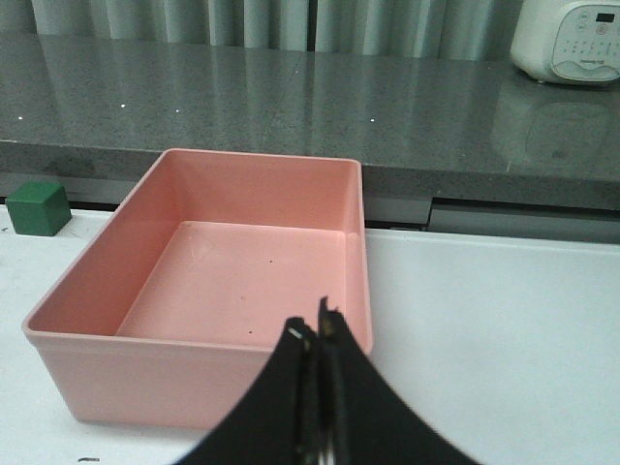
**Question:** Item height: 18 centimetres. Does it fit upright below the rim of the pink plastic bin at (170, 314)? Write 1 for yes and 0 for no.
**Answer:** 0

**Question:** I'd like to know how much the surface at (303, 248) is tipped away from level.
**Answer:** 1°

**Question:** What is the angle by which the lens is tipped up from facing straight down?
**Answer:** 57°

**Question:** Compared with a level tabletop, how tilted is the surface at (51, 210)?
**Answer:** 89°

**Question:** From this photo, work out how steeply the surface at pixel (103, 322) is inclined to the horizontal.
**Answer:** 87°

